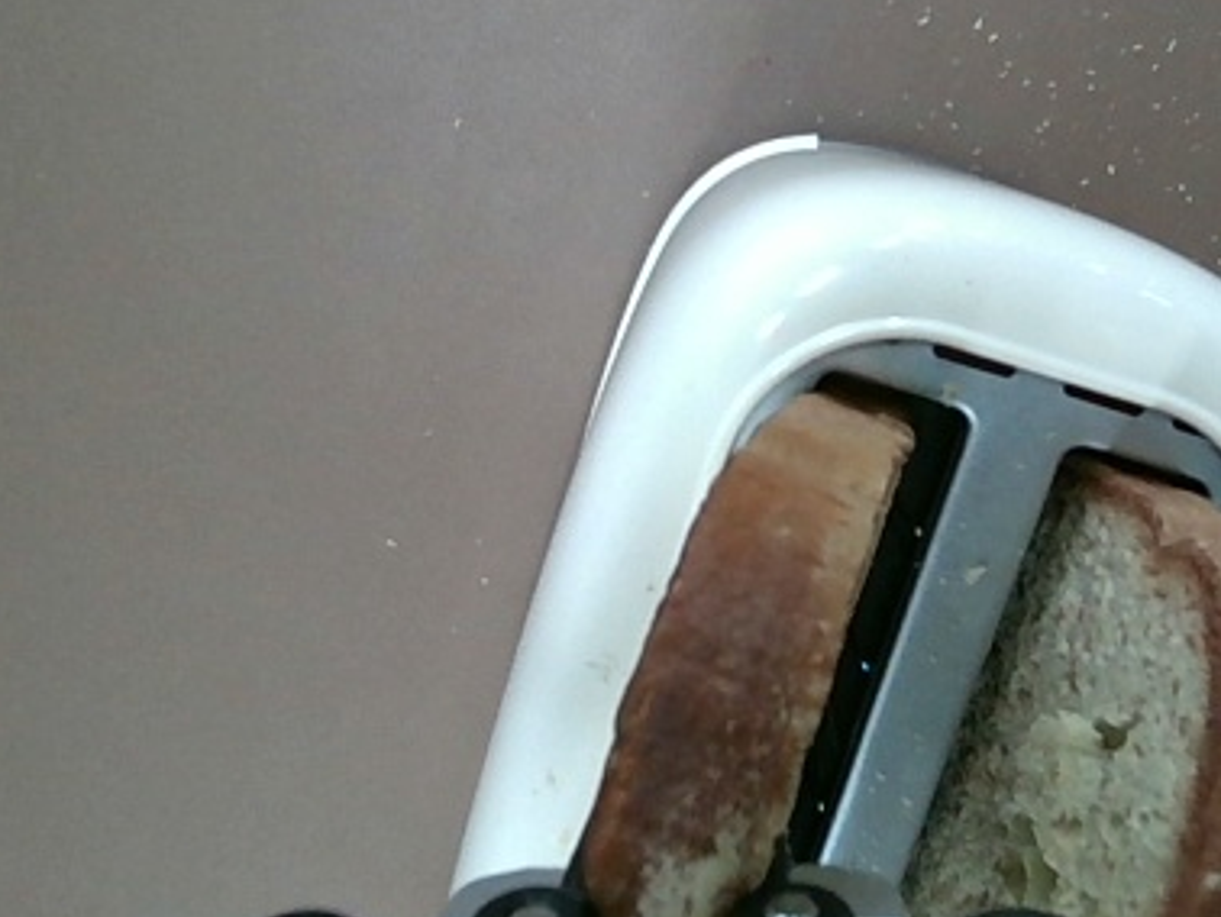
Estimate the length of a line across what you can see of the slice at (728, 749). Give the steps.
Physical size ≈ 2.0 cm
Opposite edges: (618, 714), (800, 772)
Apparent size = √((800 − 618)² + (772 − 714)²) = 191 px
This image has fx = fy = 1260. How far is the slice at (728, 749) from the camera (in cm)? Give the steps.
Distance = focal length × physical size / apparent size = 1260 × 2.0 / 191 = 13.2 cm
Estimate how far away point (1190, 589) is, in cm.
16.2
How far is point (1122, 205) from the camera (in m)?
0.35
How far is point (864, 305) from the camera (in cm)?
18.5
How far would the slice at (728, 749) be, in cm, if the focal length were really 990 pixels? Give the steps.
Distance = focal length × physical size / apparent size = 990 × 2.0 / 191 = 10.4 cm
